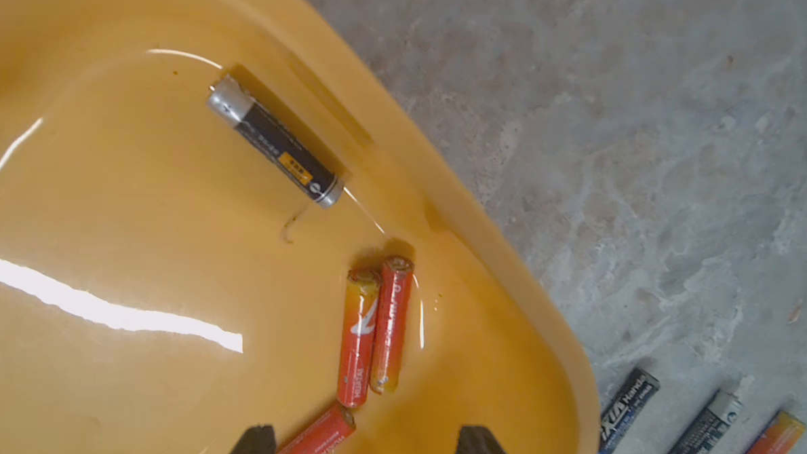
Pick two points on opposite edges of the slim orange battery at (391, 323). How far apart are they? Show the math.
True span ~ 4.4 cm
Opposite edges: (384, 392), (398, 256)
Apparent span = sqrt((398 - 384)**2 + (392 - 256)**2) = 137 px
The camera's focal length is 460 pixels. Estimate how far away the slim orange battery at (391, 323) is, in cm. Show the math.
Depth = focal length * true span / apparent span = 460 * 4.4 / 137 = 14.8 cm
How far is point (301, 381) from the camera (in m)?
0.158
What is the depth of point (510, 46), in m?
0.143
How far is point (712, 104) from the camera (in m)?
0.165
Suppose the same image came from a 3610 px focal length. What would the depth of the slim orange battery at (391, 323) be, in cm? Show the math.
Depth = focal length * true span / apparent span = 3610 * 4.4 / 137 = 115.9 cm
